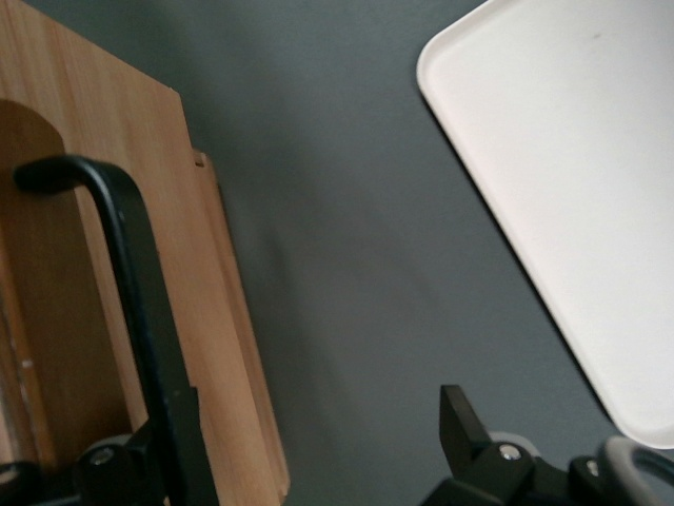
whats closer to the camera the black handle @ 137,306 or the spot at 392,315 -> The black handle @ 137,306
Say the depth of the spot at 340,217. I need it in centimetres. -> 37.1 centimetres
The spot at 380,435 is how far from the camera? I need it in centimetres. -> 37.4 centimetres
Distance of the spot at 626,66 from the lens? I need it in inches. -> 12.5 inches
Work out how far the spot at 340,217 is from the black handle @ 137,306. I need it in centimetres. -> 26.9 centimetres
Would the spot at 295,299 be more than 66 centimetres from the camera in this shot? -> No
